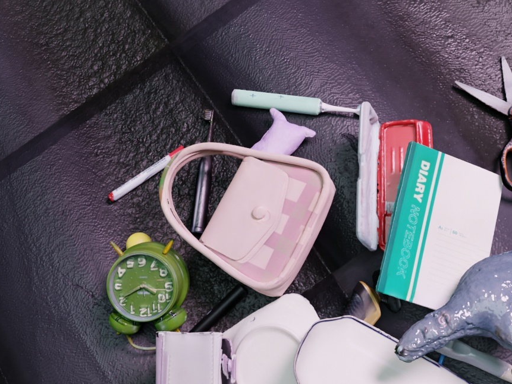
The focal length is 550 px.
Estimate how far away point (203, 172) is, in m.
0.845
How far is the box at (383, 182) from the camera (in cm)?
74.9
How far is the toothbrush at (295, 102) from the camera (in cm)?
85.4
